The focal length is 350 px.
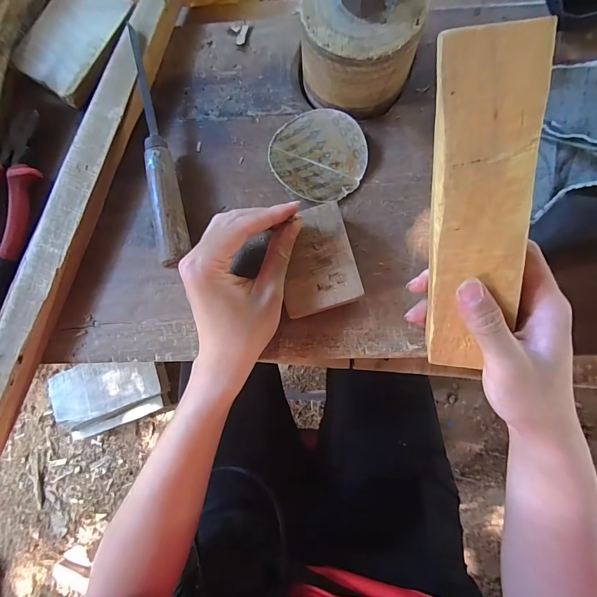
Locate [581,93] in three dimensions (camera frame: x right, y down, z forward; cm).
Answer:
(25.9, -18.8, 33.4)

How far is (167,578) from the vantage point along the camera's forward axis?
317mm

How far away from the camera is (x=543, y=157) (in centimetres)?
32.5

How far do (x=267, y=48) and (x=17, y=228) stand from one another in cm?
30.8

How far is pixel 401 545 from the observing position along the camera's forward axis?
43.7 cm

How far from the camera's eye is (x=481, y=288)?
0.758 ft

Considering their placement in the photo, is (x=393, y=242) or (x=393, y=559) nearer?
(x=393, y=242)

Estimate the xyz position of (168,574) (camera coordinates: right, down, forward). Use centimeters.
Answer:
(-11.8, 25.0, 31.7)

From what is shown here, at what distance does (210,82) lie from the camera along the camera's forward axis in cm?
35.5

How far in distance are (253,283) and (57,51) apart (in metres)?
0.326

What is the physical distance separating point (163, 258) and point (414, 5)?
0.287m

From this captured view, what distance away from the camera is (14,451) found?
120.7 centimetres

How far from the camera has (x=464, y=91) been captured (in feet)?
0.630

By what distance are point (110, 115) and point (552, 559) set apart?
53.6 centimetres

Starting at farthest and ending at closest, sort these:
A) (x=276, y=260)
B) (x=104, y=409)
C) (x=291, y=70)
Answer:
(x=104, y=409) > (x=291, y=70) > (x=276, y=260)

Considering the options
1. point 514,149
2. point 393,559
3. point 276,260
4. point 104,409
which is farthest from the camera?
point 104,409

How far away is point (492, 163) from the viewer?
8.04 inches

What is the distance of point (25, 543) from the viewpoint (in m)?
1.112

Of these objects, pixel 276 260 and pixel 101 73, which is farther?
pixel 101 73

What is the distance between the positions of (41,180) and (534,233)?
18.19 inches

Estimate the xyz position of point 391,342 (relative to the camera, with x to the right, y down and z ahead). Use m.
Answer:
(0.081, 0.038, 0.316)

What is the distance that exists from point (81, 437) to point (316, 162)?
3.858ft

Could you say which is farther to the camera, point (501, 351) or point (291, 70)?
point (291, 70)
